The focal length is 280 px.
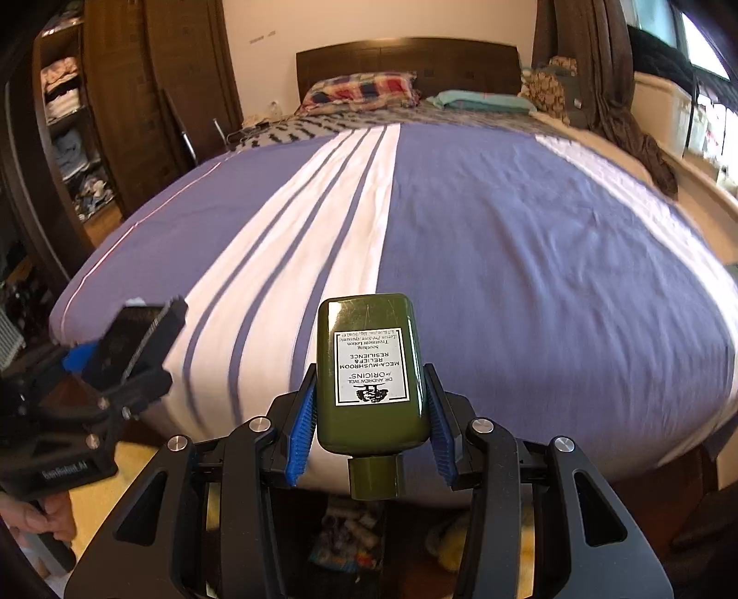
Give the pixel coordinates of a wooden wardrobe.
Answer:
(152, 92)

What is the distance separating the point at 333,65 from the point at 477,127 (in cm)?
131.8

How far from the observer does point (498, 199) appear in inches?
12.72

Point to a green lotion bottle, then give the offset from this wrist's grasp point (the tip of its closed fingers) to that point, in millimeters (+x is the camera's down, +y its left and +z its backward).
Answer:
(371, 373), offset (-11, 0, 27)

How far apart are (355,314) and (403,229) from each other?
19.2cm

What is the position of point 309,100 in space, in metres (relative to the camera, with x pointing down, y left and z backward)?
(-1.150, 0.337, -1.288)

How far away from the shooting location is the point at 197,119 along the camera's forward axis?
4.118 ft

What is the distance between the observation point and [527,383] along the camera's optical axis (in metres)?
0.156

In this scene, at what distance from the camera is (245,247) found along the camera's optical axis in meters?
0.313

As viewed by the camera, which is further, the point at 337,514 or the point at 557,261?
the point at 337,514

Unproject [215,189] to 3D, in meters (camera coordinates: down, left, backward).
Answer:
(-0.257, 0.346, -0.539)

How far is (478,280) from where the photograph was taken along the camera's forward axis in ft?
0.700

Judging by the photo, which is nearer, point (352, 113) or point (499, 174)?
point (499, 174)

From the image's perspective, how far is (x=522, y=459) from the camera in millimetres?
61

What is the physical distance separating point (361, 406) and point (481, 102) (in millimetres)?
1591

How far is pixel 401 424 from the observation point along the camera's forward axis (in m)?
0.091

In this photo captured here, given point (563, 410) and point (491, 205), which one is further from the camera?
point (491, 205)

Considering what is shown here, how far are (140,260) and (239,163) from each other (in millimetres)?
488

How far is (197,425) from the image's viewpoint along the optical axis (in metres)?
0.208
